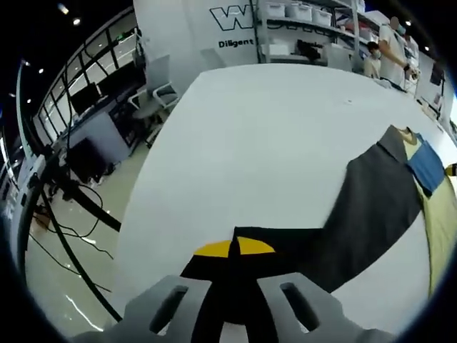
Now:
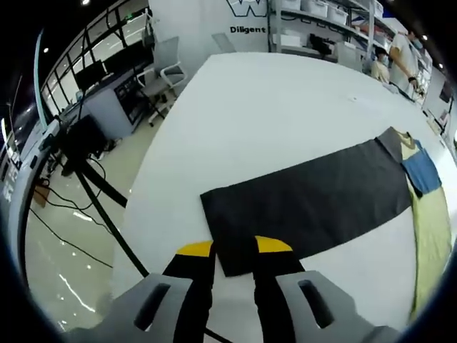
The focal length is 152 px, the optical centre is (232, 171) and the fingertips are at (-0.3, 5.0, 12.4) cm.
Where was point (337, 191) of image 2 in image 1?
[347, 214]
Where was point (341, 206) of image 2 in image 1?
[353, 230]
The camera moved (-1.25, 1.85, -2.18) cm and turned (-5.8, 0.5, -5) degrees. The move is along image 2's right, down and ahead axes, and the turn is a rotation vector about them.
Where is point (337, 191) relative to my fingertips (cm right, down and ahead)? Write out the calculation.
Same point in image 1: (347, 214)
Lens distortion: too large to triangulate
Depth ~ 14.1 cm
Right of the camera ~ 12.0 cm
Down from the camera ~ 2.3 cm
Offset = (right, down, depth) - fingertips = (12.0, 2.3, 14.1) - (-0.3, 5.0, 12.4) = (12.3, -2.7, 1.7) cm
Between the fingers? no
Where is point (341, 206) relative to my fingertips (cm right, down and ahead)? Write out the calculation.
Same point in image 1: (353, 230)
Lens distortion: too large to triangulate
Depth ~ 13.0 cm
Right of the camera ~ 11.9 cm
Down from the camera ~ 3.8 cm
Offset = (right, down, depth) - fingertips = (11.9, 3.8, 13.0) - (-0.3, 5.0, 12.4) = (12.2, -1.2, 0.6) cm
Between the fingers? no
